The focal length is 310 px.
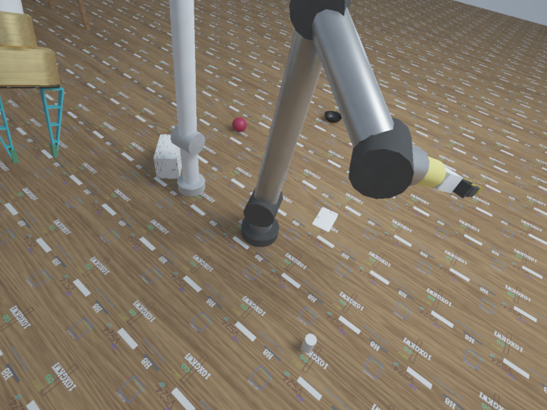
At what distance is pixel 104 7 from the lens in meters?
2.02

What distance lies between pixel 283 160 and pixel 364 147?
0.898ft

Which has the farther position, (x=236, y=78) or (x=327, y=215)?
(x=236, y=78)

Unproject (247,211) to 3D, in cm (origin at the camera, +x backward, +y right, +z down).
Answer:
(-75.3, -6.3, 1.6)

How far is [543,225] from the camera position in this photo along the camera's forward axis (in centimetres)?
104.7

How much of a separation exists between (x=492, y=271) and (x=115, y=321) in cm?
98.6

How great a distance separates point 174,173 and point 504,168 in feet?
4.29

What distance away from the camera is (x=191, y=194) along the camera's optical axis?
91.7 centimetres

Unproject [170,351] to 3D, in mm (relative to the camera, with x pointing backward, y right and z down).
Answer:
(-620, -208, 296)

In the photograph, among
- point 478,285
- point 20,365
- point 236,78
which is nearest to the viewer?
point 20,365

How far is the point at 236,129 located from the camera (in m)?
1.17

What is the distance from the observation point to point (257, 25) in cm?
217.8

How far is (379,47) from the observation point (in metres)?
2.19

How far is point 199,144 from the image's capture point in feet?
2.71

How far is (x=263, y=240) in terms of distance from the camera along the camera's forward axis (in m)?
0.81

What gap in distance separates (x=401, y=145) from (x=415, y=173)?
0.07 metres

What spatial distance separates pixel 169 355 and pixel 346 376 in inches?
14.23

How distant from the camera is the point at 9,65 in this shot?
42.9 cm

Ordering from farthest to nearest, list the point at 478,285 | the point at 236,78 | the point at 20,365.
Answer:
the point at 236,78, the point at 478,285, the point at 20,365

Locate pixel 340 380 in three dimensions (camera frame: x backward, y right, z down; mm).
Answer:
(-623, 137, 356)

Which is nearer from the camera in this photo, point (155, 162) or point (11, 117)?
point (155, 162)

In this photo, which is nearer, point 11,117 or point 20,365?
point 20,365

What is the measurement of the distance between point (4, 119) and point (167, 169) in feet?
1.59
